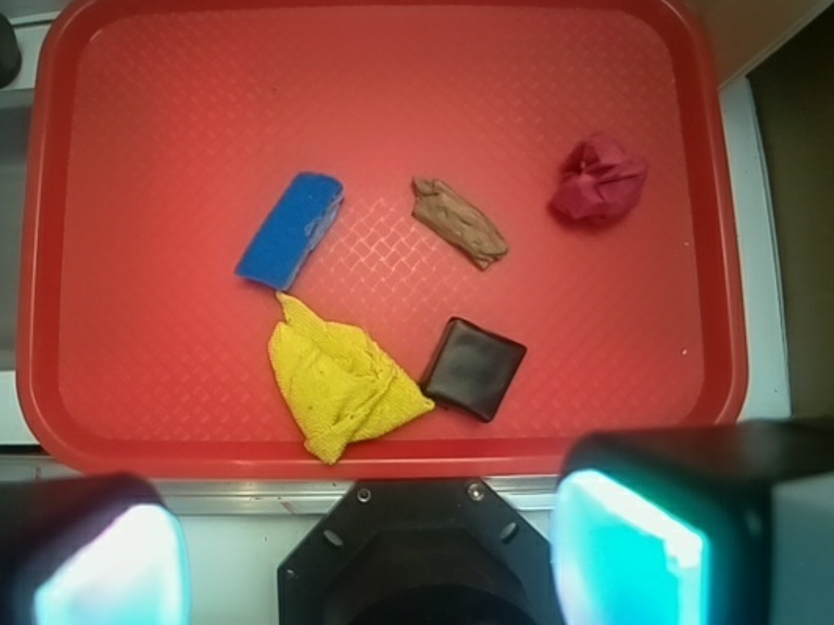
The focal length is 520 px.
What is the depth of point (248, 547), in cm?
30.9
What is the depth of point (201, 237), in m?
0.317
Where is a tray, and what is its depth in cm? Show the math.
Pixel: (367, 38)
Endpoints: (25, 225), (732, 217)
Span in the image = √((732 - 25)² + (225 - 217)²) = 707 px
True span ≈ 43.2 cm
Depth = focal length · true span / span in the image = 520 · 43.2 / 707 = 31.8 cm
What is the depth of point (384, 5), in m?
0.333
